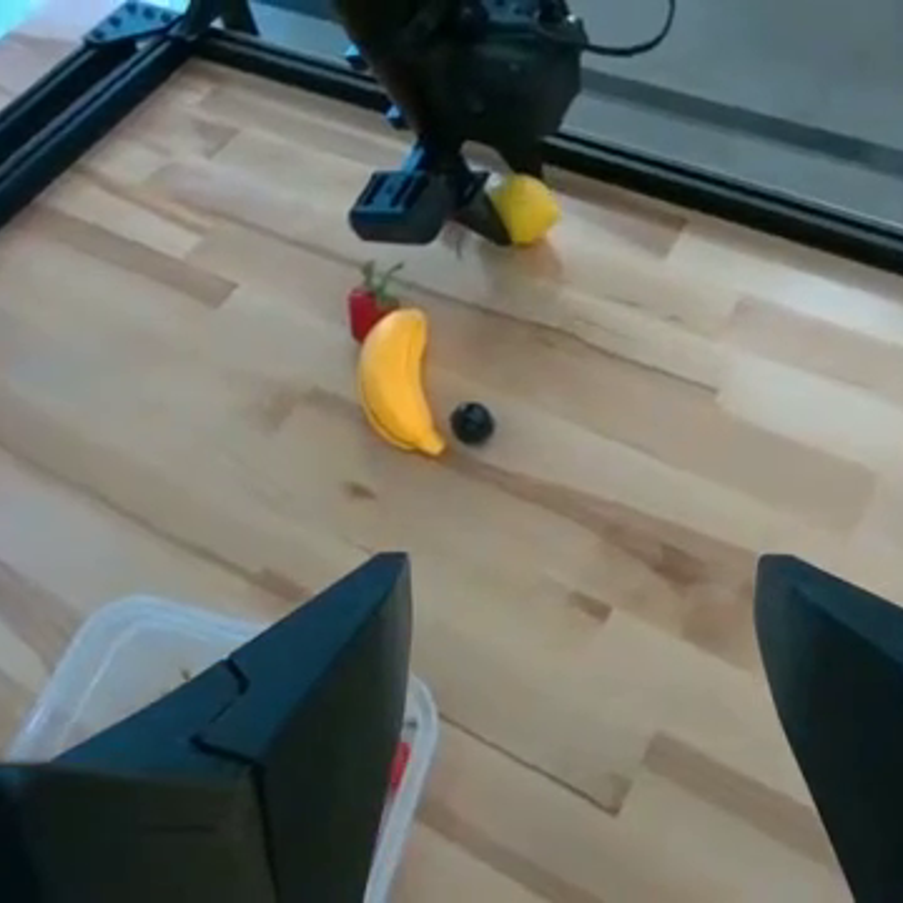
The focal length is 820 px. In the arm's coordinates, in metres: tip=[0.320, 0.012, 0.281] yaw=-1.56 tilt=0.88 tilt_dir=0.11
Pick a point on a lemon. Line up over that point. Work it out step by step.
Lemon: at (522, 199)
Spot straight below the gripper: (633, 816)
Gap right in the image: about -0.046 m
Gap up in the image: about 0.352 m
Image right, in the arm's axes = (cos(yaw), sin(yaw)) = (cos(-1.56), sin(-1.56)) = (0.011, -1.000)
Image up, in the arm's axes = (-sin(yaw), cos(yaw)) = (1.000, 0.011)
Move = gap right * image right + gap up * image up = -0.046 * (0.011, -1.000) + 0.352 * (1.000, 0.011) = (0.351, 0.050) m
New position = tip + move = (0.320, 0.012) + (0.351, 0.050) = (0.671, 0.062) m
Distance to move = sqrt(0.351^2 + 0.050^2) = 0.355 m
Lined up already (within 0.02 m)? 0.355 >= 0.02, so no
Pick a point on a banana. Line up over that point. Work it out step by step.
Banana: at (395, 405)
Spot straight below the gripper: (633, 816)
Gap right in the image: about -0.118 m
Gap up in the image: about 0.207 m
Image right, in the arm's axes = (cos(yaw), sin(yaw)) = (cos(-1.56), sin(-1.56)) = (0.011, -1.000)
Image up, in the arm's axes = (-sin(yaw), cos(yaw)) = (1.000, 0.011)
Move = gap right * image right + gap up * image up = -0.118 * (0.011, -1.000) + 0.207 * (1.000, 0.011) = (0.206, 0.120) m
New position = tip + move = (0.320, 0.012) + (0.206, 0.120) = (0.526, 0.132) m
Distance to move = sqrt(0.206^2 + 0.120^2) = 0.238 m
Lined up already (within 0.02 m)? 0.238 >= 0.02, so no
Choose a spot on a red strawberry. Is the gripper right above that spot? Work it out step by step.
Red strawberry: at (372, 302)
Spot straight below the gripper: (633, 816)
Gap right in the image: about -0.138 m
Gap up in the image: about 0.283 m
Image right, in the arm's axes = (cos(yaw), sin(yaw)) = (cos(-1.56), sin(-1.56)) = (0.011, -1.000)
Image up, in the arm's axes = (-sin(yaw), cos(yaw)) = (1.000, 0.011)
Move = gap right * image right + gap up * image up = -0.138 * (0.011, -1.000) + 0.283 * (1.000, 0.011) = (0.281, 0.141) m
New position = tip + move = (0.320, 0.012) + (0.281, 0.141) = (0.601, 0.153) m
Distance to move = sqrt(0.281^2 + 0.141^2) = 0.314 m
Lined up (within 0.02 m)? 0.314 >= 0.02, so no
